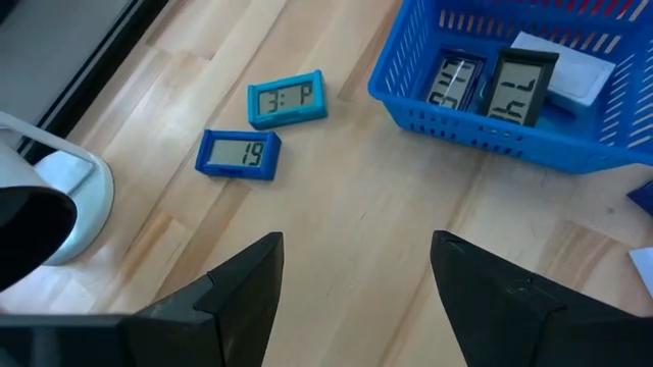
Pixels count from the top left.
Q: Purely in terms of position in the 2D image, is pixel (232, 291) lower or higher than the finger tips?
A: lower
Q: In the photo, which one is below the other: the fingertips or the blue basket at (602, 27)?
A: the fingertips
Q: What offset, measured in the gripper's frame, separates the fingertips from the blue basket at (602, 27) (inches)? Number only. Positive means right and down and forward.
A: (7, -3, 5)
